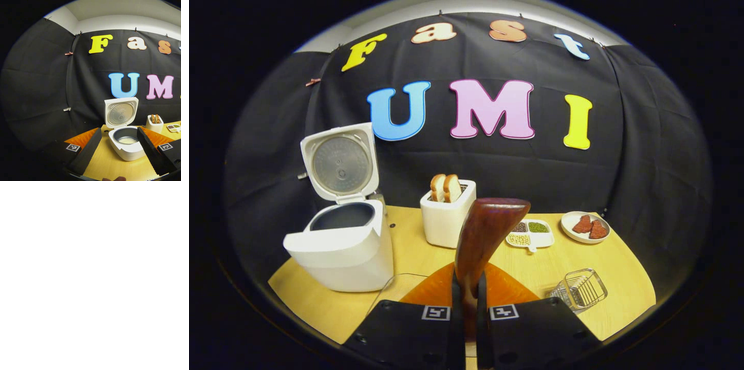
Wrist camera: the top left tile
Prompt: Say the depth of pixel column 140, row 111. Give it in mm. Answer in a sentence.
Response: The camera's distance to pixel column 140, row 111 comes out to 717 mm.

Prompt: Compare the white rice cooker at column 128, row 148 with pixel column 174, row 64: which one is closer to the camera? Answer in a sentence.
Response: Comparing how far the white rice cooker at column 128, row 148 and pixel column 174, row 64 are from the camera, the nearer is the white rice cooker at column 128, row 148.

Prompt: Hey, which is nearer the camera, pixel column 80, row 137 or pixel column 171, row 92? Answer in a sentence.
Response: In the comparison between pixel column 80, row 137 and pixel column 171, row 92, the closer to the camera is pixel column 80, row 137.

